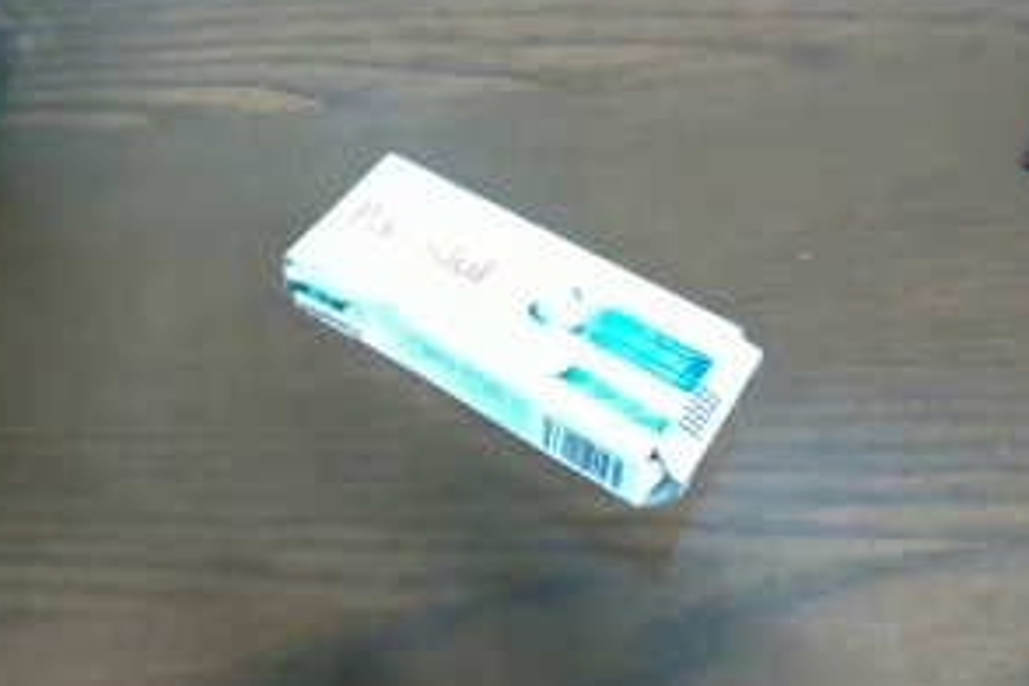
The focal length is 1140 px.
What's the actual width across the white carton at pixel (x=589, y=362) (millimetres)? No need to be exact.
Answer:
That'd be about 51 mm.
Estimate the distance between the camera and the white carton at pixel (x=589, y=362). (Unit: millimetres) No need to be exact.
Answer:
The depth is 301 mm.
